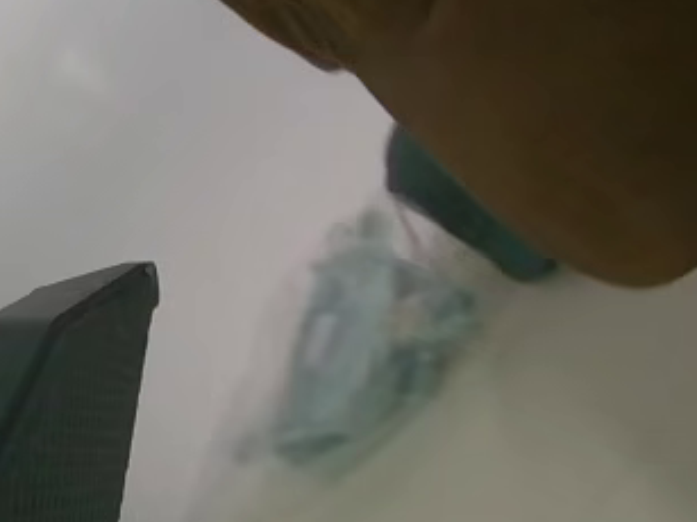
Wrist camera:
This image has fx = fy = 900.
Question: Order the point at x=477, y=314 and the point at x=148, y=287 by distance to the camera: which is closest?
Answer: the point at x=148, y=287

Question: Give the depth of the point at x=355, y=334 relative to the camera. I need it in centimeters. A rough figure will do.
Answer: 63 cm

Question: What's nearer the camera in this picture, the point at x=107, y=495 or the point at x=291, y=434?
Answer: the point at x=107, y=495

